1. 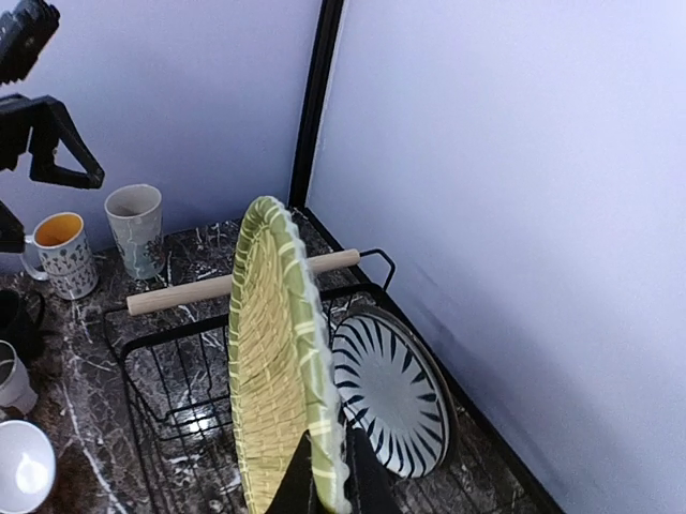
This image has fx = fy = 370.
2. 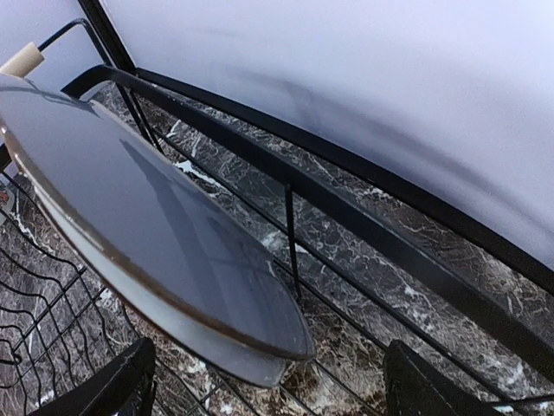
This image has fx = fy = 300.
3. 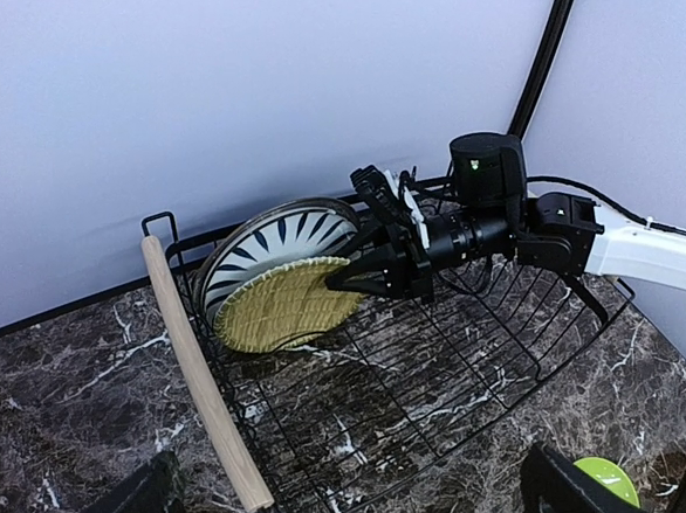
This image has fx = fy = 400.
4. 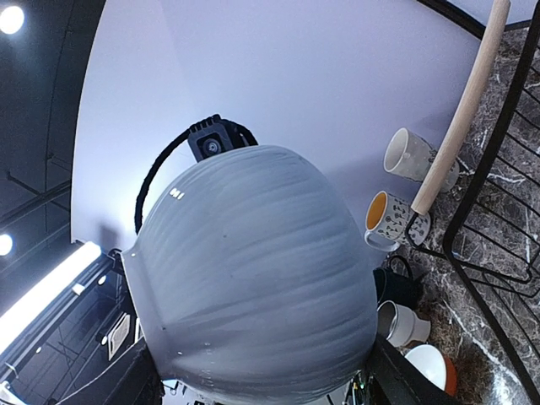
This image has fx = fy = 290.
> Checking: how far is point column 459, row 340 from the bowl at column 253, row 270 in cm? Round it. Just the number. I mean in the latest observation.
43
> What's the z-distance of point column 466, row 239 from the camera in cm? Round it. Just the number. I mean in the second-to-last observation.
38
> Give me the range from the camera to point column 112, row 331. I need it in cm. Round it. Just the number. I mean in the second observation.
23
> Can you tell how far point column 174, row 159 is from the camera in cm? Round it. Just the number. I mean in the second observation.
33
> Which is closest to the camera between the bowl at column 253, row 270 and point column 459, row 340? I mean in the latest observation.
bowl at column 253, row 270
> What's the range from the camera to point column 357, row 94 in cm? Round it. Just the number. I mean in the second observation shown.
23
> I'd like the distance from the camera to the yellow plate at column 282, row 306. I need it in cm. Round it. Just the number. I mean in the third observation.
44
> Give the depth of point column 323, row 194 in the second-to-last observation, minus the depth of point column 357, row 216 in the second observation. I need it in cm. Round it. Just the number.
60
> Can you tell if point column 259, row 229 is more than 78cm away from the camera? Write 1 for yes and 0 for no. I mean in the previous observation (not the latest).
0
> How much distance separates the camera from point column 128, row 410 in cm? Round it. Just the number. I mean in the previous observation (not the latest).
40
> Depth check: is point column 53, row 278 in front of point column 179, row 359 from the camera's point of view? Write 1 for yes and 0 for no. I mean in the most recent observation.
0
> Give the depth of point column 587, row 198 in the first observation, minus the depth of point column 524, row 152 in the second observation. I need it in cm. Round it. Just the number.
17
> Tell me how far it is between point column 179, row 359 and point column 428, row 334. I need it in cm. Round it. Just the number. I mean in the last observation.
48
